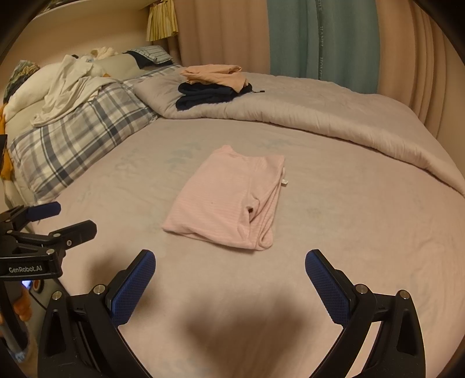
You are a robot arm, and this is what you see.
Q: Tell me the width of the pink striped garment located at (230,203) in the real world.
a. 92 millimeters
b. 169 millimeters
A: b
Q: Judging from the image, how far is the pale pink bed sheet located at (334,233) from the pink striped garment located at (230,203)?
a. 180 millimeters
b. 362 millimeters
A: a
